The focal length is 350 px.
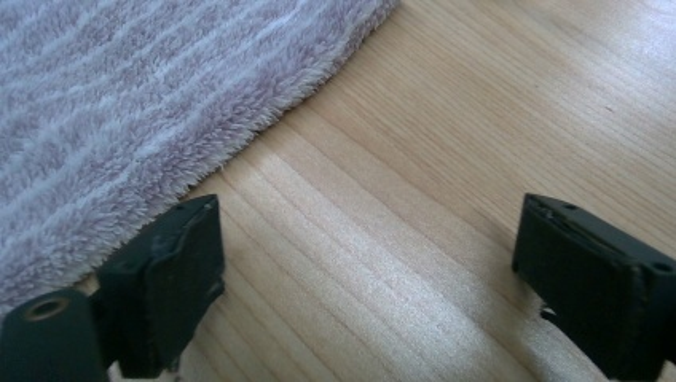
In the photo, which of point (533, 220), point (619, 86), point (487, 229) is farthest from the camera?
point (619, 86)

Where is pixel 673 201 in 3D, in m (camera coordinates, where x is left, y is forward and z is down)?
(-0.108, 0.110, 0.003)

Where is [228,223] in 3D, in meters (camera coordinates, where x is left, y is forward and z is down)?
(0.035, 0.111, 0.011)

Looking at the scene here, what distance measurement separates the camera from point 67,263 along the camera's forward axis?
10.4 centimetres

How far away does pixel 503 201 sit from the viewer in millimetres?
111

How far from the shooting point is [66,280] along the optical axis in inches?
4.13

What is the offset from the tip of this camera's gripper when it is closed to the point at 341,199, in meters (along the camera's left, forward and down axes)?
(0.007, 0.000, -0.004)

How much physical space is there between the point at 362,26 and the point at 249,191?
77 mm

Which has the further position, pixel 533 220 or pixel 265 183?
pixel 265 183

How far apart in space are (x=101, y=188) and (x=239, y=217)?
46mm

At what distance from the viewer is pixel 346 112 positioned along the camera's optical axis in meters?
0.127

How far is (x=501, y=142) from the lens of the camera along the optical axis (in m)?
0.121

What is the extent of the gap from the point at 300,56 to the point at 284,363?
10.1cm

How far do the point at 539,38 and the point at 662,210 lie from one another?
0.259 ft

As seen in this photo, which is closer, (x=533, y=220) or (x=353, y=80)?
(x=533, y=220)

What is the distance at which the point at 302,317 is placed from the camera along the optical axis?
9.8cm

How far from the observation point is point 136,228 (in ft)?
0.361

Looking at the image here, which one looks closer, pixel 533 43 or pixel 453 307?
pixel 453 307

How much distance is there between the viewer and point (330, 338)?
0.314 ft

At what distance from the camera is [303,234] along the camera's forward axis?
108mm

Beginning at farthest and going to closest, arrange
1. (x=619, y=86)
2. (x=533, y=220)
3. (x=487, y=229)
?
(x=619, y=86) > (x=487, y=229) > (x=533, y=220)

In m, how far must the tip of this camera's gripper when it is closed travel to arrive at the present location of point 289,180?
0.027

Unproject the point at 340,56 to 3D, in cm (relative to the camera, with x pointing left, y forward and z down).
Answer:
(-0.1, 12.9, -5.0)

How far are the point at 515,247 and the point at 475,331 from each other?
0.085 feet

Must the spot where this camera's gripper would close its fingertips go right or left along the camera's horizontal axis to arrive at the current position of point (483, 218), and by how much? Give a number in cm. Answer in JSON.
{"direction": "right", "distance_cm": 3.7}

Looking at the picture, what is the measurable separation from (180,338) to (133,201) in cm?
6.0

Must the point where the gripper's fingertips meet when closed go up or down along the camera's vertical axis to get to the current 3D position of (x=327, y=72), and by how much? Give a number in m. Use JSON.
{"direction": "up", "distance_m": 0.050}
